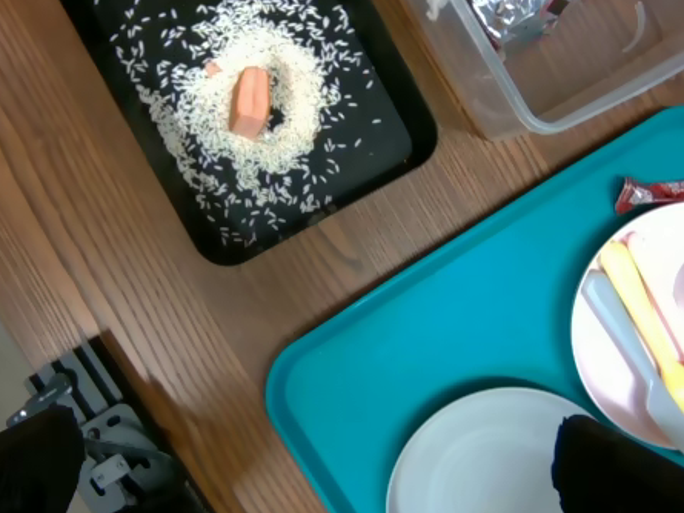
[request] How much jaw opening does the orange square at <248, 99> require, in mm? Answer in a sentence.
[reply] To grasp the orange square at <248, 99>, the gripper must open about 25 millimetres.
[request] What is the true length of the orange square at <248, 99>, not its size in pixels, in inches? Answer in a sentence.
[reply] Measured along its longest side, the orange square at <248, 99> is about 1.9 inches.
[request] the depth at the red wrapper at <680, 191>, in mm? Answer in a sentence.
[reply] The depth of the red wrapper at <680, 191> is 372 millimetres.
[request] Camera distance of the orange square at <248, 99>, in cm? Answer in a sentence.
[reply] Looking through the camera, the orange square at <248, 99> is about 33.5 centimetres away.
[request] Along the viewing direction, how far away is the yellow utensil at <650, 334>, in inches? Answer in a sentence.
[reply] In camera coordinates, the yellow utensil at <650, 334> has a depth of 14.7 inches.
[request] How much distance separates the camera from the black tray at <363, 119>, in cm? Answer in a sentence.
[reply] From where the picture was taken, the black tray at <363, 119> is about 37.6 centimetres away.
